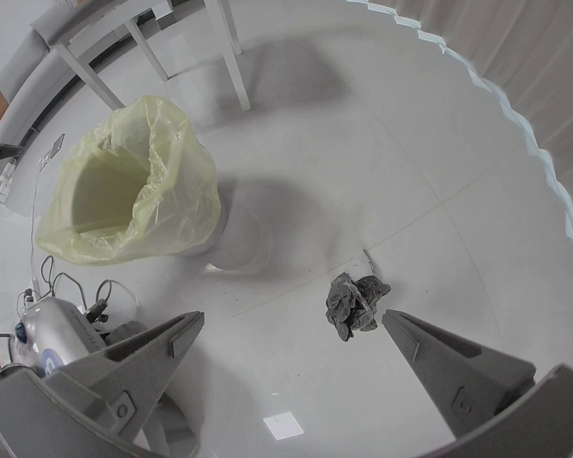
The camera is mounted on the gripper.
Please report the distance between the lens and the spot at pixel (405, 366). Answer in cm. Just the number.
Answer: 32.4
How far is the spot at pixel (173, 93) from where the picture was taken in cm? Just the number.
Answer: 57.8
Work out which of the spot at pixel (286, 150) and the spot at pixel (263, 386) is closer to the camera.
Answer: spot at pixel (263, 386)
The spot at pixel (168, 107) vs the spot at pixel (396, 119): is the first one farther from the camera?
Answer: no
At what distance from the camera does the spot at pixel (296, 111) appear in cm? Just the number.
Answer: 49.0
